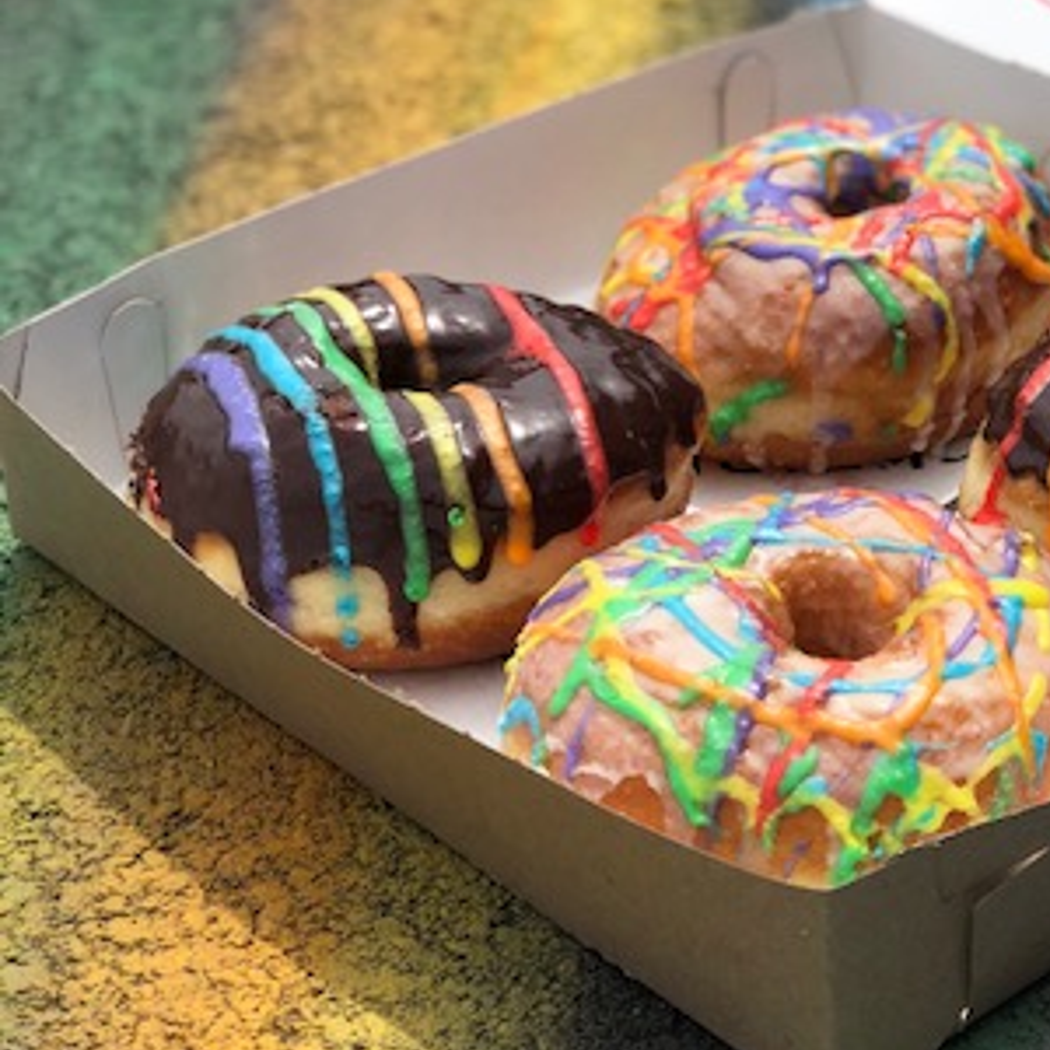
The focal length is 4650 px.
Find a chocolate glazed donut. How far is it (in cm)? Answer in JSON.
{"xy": [411, 463], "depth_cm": 76.6}
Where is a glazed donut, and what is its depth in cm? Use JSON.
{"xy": [810, 677], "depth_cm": 71.7}
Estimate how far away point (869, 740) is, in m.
0.71
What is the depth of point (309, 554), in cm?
76.6
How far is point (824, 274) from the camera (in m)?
0.83
